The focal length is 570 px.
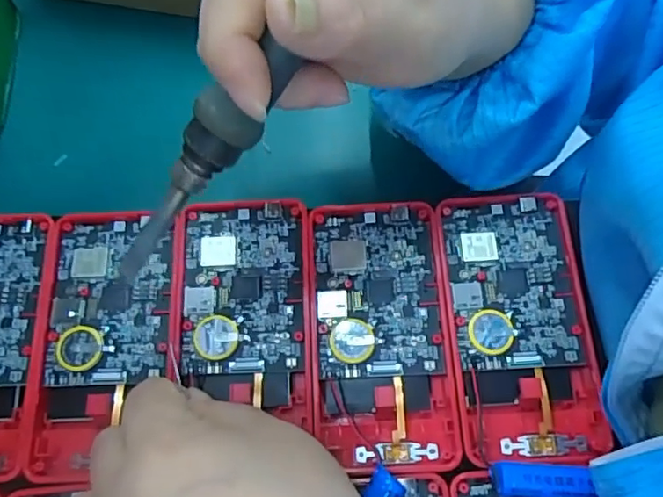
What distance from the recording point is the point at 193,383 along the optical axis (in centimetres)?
25.5

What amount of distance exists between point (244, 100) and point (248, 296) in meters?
0.121

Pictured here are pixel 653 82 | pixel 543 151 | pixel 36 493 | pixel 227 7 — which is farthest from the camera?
pixel 543 151

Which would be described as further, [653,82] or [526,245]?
[526,245]

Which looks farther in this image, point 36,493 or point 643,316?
point 36,493

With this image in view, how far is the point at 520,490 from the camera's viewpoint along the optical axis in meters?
0.223

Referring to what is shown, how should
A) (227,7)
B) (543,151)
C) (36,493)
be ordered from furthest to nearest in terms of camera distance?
(543,151), (36,493), (227,7)

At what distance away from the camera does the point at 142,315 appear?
26.7 cm

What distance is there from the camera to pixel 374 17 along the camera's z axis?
0.161 metres

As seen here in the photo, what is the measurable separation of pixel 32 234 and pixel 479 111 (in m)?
0.221

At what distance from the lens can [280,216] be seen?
28.0 cm

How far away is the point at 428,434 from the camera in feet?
0.816

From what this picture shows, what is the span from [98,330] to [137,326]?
0.71 inches

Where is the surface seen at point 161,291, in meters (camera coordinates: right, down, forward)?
(-0.081, 0.021, 0.271)

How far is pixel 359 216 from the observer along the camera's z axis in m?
0.281

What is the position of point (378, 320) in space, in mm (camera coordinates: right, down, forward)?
(22, 34, 264)

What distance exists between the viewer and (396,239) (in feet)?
0.910

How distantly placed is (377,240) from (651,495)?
5.96 inches

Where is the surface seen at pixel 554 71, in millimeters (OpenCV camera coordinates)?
(89, -70, 227)

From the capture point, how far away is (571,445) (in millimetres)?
245

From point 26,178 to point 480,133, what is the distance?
252mm

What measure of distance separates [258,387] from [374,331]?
0.058 meters

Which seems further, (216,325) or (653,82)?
(216,325)
